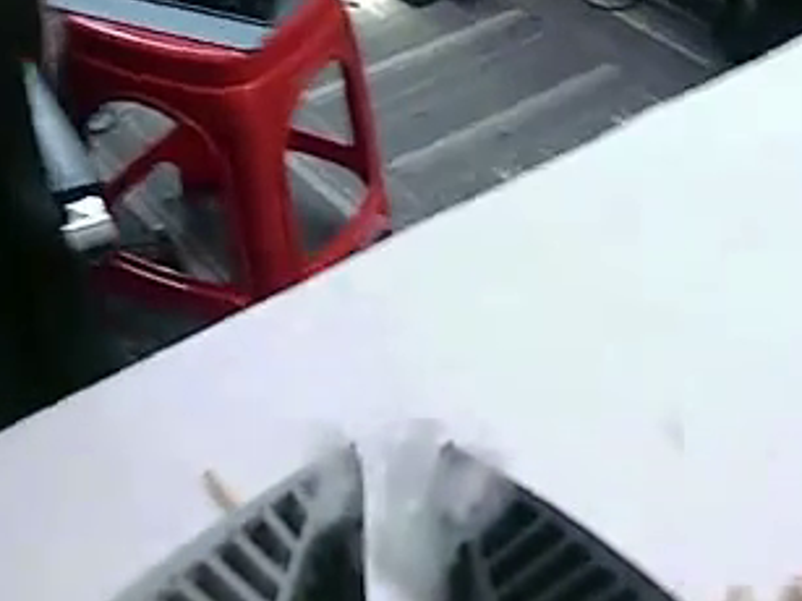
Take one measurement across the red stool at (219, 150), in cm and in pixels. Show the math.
Real size ≈ 37.2 cm
Edges: (120, 170), (371, 122)
Apparent size = √((371 - 120)² + (170 - 122)²) = 256 px
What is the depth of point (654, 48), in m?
2.14
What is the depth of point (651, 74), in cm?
207.8
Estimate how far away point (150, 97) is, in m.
1.33
